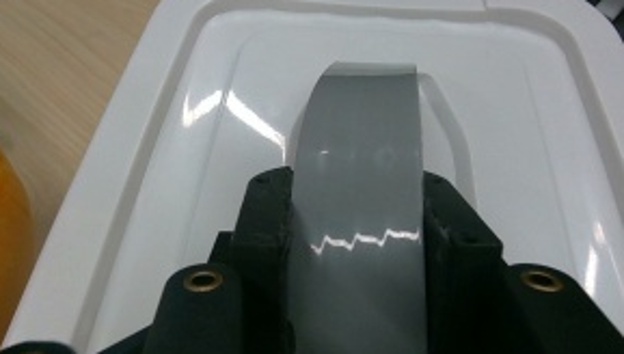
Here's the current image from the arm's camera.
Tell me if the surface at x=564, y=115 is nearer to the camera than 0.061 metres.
no
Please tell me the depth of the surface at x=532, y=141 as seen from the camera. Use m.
0.139 metres
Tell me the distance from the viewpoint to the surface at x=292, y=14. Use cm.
18.1 centimetres
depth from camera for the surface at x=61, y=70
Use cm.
37.0 centimetres
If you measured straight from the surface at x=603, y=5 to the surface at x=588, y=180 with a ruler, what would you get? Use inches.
66.6 inches
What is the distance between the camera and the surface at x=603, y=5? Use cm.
148.7 centimetres
